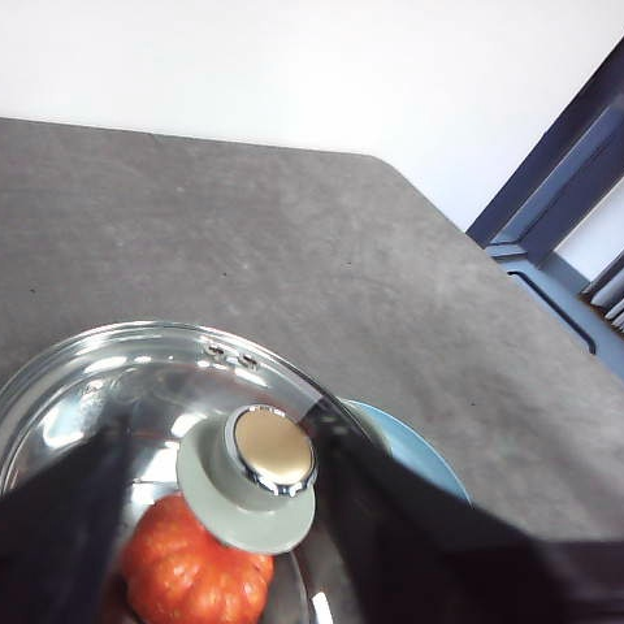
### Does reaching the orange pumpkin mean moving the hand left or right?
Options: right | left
left

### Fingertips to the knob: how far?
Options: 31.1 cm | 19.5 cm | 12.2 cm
12.2 cm

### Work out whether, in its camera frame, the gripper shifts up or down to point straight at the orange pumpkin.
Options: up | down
down

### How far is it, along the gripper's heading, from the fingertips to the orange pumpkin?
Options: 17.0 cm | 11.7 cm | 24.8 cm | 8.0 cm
11.7 cm

